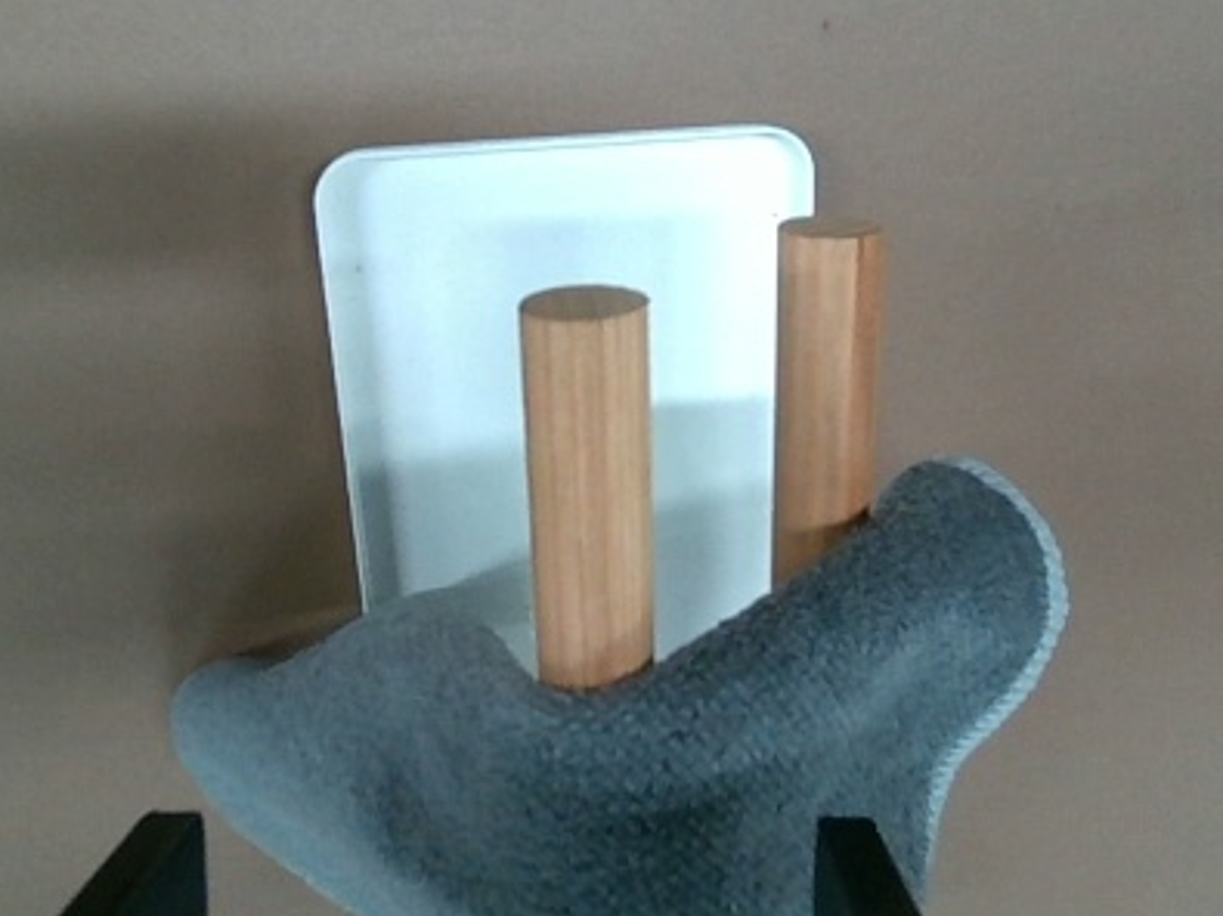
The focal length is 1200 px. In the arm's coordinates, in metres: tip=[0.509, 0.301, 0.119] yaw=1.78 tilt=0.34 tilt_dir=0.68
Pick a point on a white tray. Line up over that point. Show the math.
White tray: pixel (518, 249)
Spot straight below the gripper: (513, 853)
Offset right in the image ≈ 0.015 m
Offset up in the image ≈ 0.053 m
Image right, in the arm's axes = (cos(yaw), sin(yaw)) = (cos(1.78), sin(1.78)) = (-0.208, 0.978)
Image up, in the arm's axes = (-sin(yaw), cos(yaw)) = (-0.978, -0.208)
Move = offset right × image right + offset up × image up = 0.015 × (-0.208, 0.978) + 0.053 × (-0.978, -0.208) = (-0.055, 0.004) m
Target = tip + move = (0.509, 0.301) + (-0.055, 0.004) = (0.454, 0.305) m
Distance to move = √((-0.055)² + 0.004²) = 0.055 m
Already lined up (within 0.02 m)? 0.055 ≥ 0.02, so no
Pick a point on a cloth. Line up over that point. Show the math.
Cloth: pixel (645, 793)
Spot straight below the gripper: (513, 853)
Offset right in the image ≈ 0.016 m
Offset up in the image ≈ 0.019 m
Image right, in the arm's axes = (cos(yaw), sin(yaw)) = (cos(1.78), sin(1.78)) = (-0.208, 0.978)
Image up, in the arm's axes = (-sin(yaw), cos(yaw)) = (-0.978, -0.208)
Move = offset right × image right + offset up × image up = 0.016 × (-0.208, 0.978) + 0.019 × (-0.978, -0.208) = (-0.022, 0.012) m
Target = tip + move = (0.509, 0.301) + (-0.022, 0.012) = (0.487, 0.313) m
Distance to move = √((-0.022)² + 0.012²) = 0.025 m
Already lined up (within 0.02 m)? 0.025 ≥ 0.02, so no
